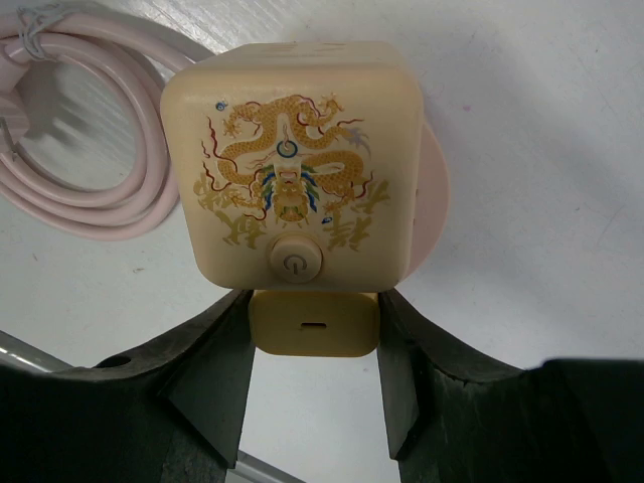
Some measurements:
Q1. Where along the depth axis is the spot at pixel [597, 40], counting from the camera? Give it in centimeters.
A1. 14.5 cm

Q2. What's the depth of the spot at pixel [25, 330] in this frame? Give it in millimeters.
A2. 250 mm

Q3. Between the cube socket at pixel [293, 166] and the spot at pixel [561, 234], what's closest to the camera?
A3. The cube socket at pixel [293, 166]

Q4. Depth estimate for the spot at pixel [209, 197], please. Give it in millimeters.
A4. 93 mm

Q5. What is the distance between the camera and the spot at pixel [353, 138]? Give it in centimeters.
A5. 8.3 cm

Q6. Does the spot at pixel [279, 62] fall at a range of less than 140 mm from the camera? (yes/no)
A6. Yes

